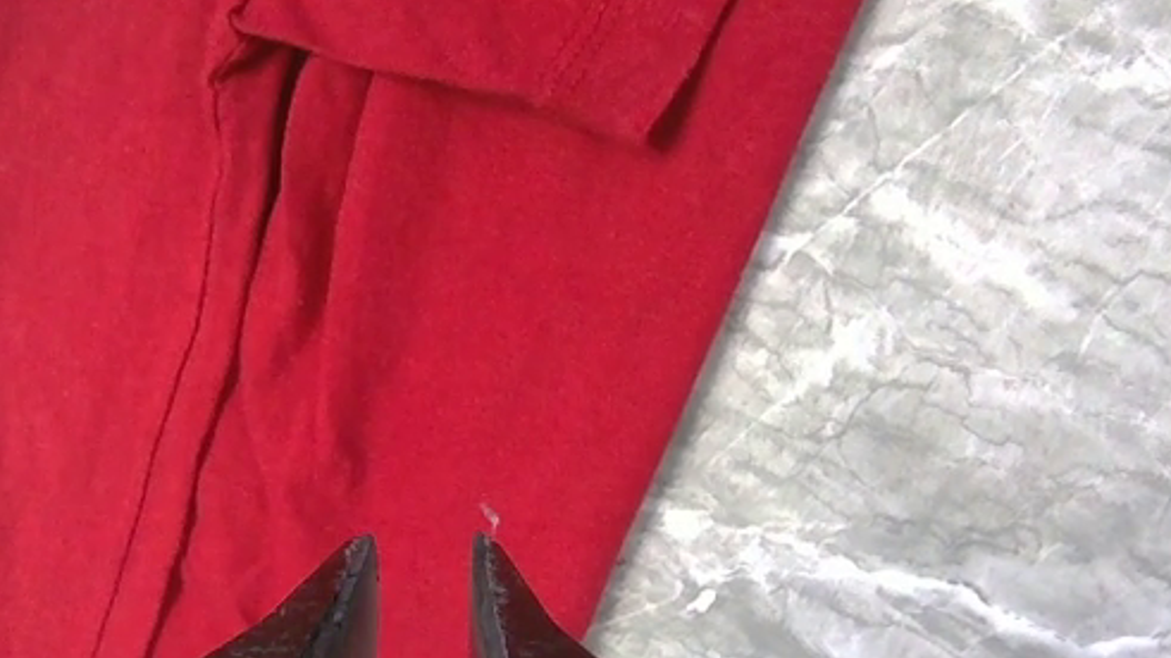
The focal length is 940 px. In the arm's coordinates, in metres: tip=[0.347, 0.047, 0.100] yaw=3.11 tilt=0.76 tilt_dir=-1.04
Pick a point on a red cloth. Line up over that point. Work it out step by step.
Red cloth: at (368, 187)
Going straight down, the gripper lands at: (596, 445)
Error right in the image ≈ -0.058 m
Error up in the image ≈ 0.059 m
Image right, in the arm's axes = (cos(yaw), sin(yaw)) = (cos(3.11), sin(3.11)) = (-1.000, 0.032)
Image up, in the arm's axes = (-sin(yaw), cos(yaw)) = (-0.032, -1.000)
Move = error right × image right + error up × image up = -0.058 × (-1.000, 0.032) + 0.059 × (-0.032, -1.000) = (0.056, -0.061) m
Goal = tip + move = (0.347, 0.047) + (0.056, -0.061) = (0.403, -0.014) m
Length of the move = √(0.056² + (-0.061)²) = 0.083 m
Lined up to begin with (within 0.02 m)? 0.083 ≥ 0.02, so no
